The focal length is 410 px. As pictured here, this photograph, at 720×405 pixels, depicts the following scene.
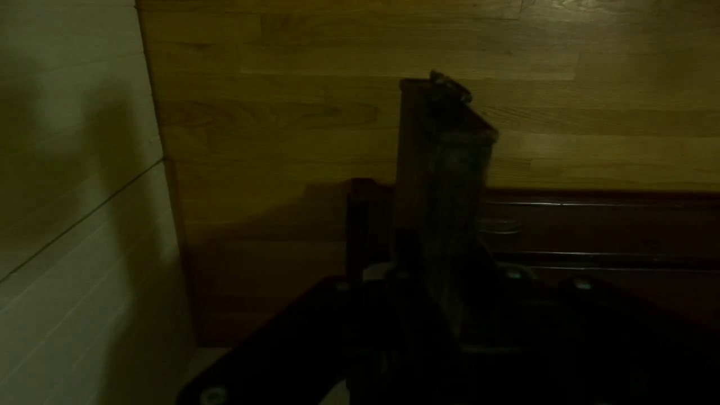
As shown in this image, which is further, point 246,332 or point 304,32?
point 246,332

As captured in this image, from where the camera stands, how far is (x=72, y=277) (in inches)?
26.33

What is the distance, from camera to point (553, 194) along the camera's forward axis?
36.83 inches

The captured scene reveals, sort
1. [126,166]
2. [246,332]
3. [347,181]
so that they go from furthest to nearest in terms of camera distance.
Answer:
[246,332], [347,181], [126,166]

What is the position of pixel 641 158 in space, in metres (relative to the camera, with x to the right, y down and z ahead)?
(0.637, -0.104, 0.937)

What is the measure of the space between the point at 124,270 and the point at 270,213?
329mm

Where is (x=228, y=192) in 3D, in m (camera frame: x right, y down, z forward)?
(-0.314, -0.029, 0.979)

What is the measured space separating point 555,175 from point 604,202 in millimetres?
125

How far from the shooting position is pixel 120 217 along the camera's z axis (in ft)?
2.594

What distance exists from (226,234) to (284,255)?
6.05 inches

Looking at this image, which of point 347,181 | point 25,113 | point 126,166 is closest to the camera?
point 25,113

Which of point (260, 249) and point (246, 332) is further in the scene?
point (246, 332)

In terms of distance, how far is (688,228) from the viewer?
2.501 ft

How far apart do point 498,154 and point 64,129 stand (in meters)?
0.824

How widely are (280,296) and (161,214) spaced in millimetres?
371

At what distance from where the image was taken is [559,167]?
946 millimetres

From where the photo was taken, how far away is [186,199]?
989mm

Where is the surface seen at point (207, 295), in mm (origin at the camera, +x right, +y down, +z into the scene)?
(-412, 243, 1111)

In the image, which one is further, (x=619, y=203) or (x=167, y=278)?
(x=167, y=278)

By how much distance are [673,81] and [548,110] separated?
25.5 centimetres

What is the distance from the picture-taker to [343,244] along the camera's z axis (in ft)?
3.420

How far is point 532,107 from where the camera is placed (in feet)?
2.915

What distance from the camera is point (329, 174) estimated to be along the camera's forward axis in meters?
0.958
